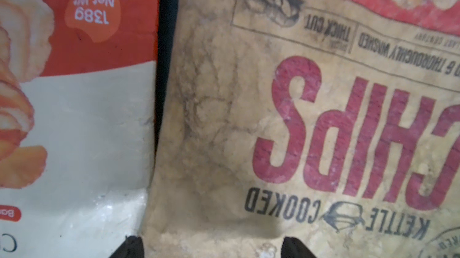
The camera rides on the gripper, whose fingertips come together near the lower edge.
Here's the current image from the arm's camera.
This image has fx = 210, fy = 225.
[INFO] wrist-cam TCP alignment to the Cassava Chips bag seen at (335,130): 5.6 cm to the right, 4.6 cm up
[INFO] the Cassava Chips bag seen at (335,130) forward separation from the gripper tips along the tool axis: 2.3 cm
